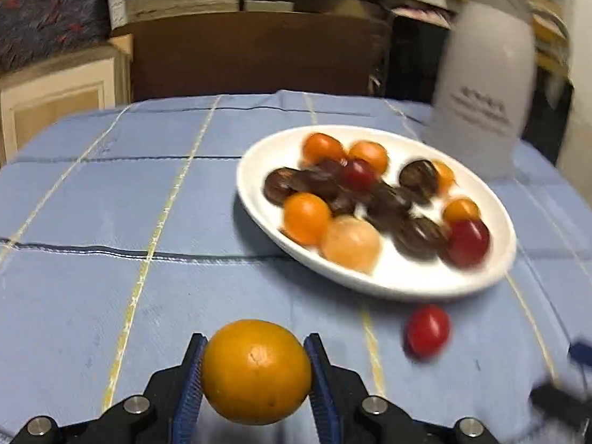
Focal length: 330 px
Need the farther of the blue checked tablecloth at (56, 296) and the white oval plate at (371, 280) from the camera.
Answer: The blue checked tablecloth
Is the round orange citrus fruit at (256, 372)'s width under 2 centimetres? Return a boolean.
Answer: False
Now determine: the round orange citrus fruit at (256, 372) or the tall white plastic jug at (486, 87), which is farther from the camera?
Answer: The tall white plastic jug
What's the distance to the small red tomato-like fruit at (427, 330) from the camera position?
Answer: About 17.3 centimetres
